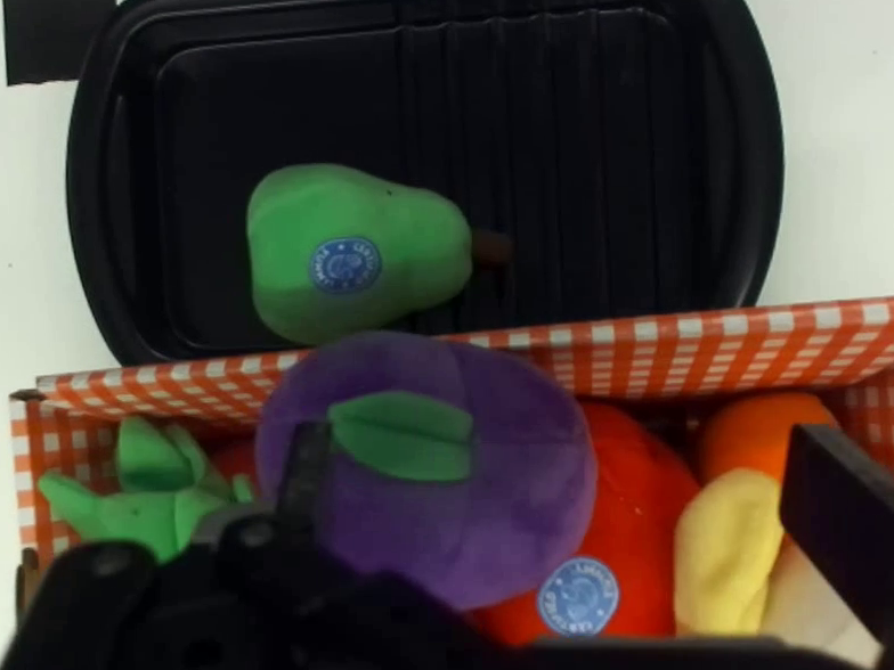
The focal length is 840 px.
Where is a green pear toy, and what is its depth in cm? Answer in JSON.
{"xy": [401, 252], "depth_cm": 27.6}
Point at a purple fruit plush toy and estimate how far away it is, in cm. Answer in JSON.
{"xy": [449, 512], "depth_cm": 16.9}
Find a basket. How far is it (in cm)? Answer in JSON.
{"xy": [859, 341], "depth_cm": 21.2}
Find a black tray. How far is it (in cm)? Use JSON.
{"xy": [574, 147], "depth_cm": 31.8}
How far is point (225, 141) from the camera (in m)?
0.338
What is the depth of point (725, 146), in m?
0.292
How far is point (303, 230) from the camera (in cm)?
26.7
